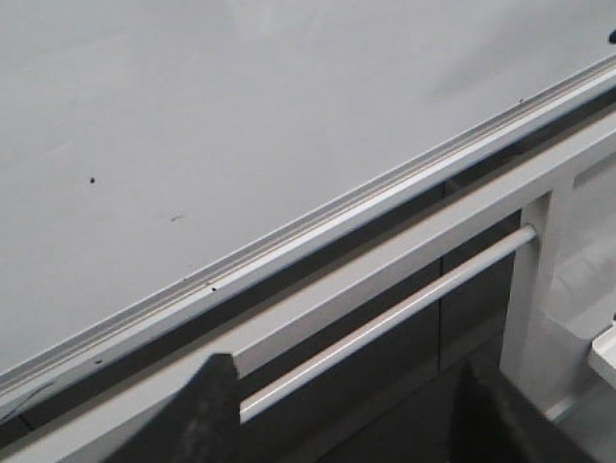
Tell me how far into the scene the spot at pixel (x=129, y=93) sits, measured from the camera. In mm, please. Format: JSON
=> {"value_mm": 201}
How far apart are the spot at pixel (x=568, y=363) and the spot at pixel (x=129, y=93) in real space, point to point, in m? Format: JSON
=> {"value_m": 0.532}
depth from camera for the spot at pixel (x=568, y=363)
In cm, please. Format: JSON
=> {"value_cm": 60.6}
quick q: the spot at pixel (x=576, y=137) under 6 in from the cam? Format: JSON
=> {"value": false}
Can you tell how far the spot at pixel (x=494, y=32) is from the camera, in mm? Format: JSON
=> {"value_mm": 274}
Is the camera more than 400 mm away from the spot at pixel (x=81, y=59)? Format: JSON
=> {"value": false}
